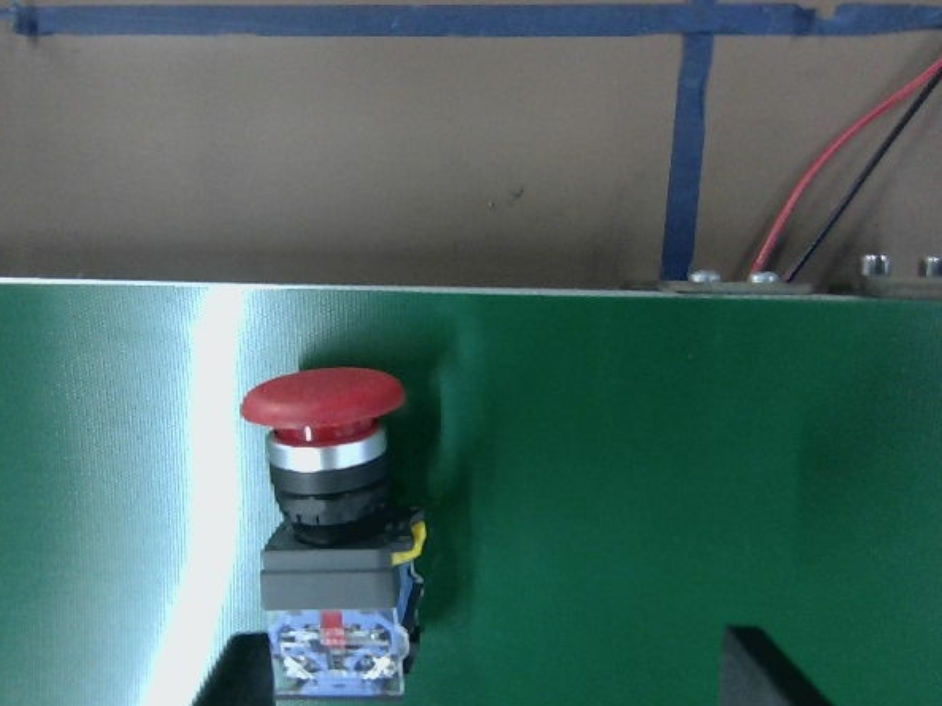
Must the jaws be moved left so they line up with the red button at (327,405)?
yep
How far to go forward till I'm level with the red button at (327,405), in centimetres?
Roughly 1.6 centimetres.
